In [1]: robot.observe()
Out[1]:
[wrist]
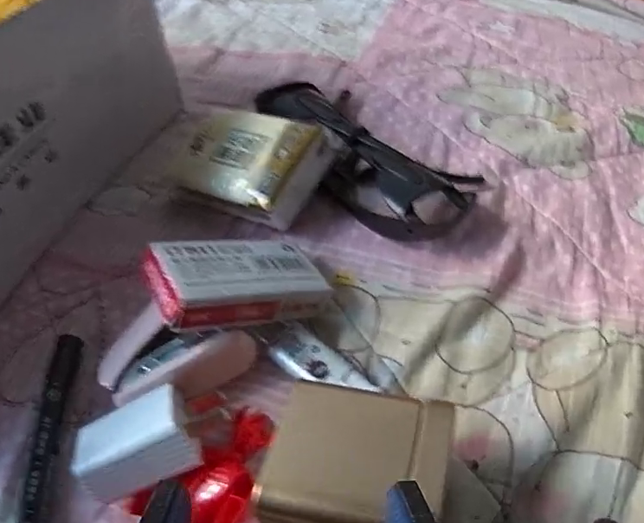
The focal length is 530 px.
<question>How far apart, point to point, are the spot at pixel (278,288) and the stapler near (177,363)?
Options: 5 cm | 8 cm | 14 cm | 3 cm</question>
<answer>5 cm</answer>
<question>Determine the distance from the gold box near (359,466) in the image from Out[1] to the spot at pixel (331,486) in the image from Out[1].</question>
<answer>1 cm</answer>
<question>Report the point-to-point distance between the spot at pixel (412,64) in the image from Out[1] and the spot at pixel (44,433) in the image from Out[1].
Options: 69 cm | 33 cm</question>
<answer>33 cm</answer>
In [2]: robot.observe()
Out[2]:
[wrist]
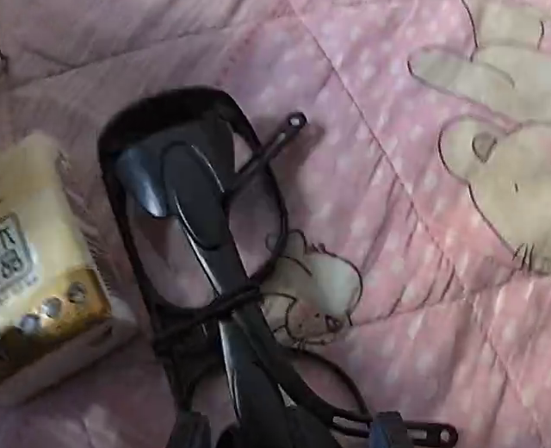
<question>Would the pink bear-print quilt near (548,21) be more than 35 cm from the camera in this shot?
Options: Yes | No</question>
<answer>No</answer>
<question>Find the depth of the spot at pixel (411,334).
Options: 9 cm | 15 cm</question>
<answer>15 cm</answer>
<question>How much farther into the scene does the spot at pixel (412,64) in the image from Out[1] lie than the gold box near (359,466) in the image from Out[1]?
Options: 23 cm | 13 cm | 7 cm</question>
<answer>23 cm</answer>
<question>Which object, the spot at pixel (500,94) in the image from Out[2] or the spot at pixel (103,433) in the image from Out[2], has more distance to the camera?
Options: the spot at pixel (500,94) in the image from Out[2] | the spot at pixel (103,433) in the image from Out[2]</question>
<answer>the spot at pixel (500,94) in the image from Out[2]</answer>
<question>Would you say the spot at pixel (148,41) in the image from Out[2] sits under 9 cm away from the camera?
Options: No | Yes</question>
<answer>No</answer>
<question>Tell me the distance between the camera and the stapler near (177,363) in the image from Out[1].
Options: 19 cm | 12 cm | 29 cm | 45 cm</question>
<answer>19 cm</answer>
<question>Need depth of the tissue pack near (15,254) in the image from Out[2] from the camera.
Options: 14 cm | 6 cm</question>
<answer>14 cm</answer>
